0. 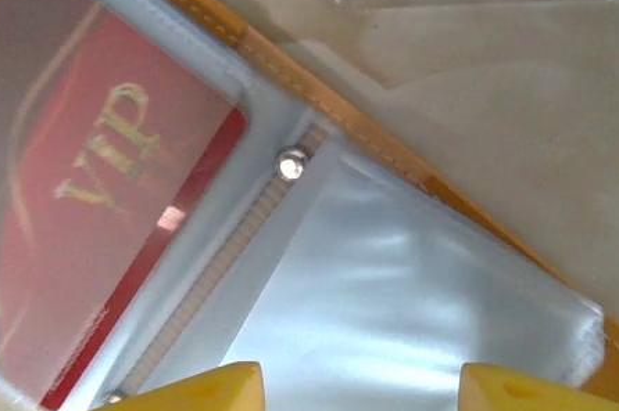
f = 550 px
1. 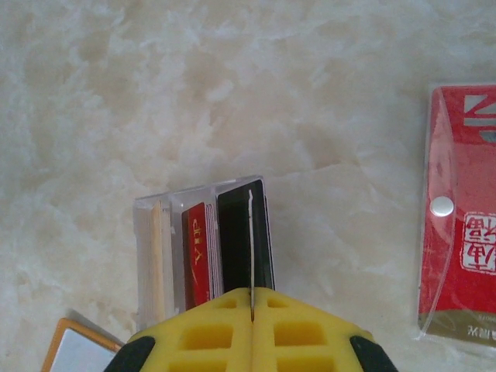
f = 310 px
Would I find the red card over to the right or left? right
